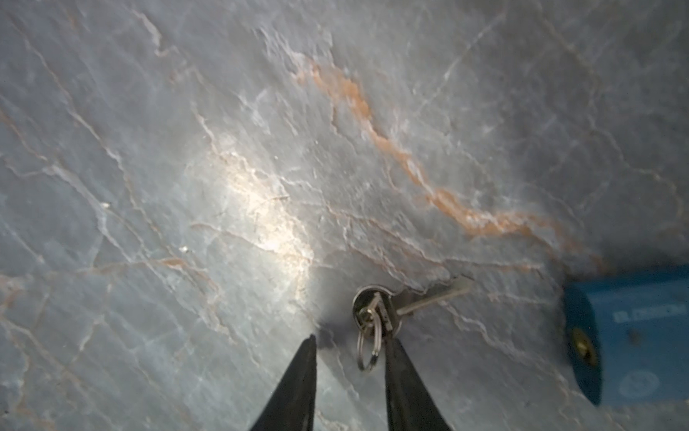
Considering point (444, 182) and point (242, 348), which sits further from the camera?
point (242, 348)

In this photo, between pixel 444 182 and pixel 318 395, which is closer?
pixel 444 182

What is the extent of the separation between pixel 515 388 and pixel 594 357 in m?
0.029

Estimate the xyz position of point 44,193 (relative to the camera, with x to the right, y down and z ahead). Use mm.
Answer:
(-117, -8, 103)

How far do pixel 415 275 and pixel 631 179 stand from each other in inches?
2.75

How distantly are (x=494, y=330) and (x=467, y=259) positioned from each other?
0.027 m

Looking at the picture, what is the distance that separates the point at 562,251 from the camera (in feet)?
0.274

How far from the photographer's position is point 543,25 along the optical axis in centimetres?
7.0

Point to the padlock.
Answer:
[648, 335]

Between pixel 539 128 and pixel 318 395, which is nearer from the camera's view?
pixel 539 128

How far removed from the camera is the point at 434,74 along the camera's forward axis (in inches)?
2.99

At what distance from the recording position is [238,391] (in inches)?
4.48

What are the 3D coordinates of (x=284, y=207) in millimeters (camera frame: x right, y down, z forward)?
(-21, -3, 92)

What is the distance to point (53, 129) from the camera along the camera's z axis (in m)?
0.096

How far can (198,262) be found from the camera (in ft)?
0.333

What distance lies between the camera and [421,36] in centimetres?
7.4

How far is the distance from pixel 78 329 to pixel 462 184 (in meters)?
0.167

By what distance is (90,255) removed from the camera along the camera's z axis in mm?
107
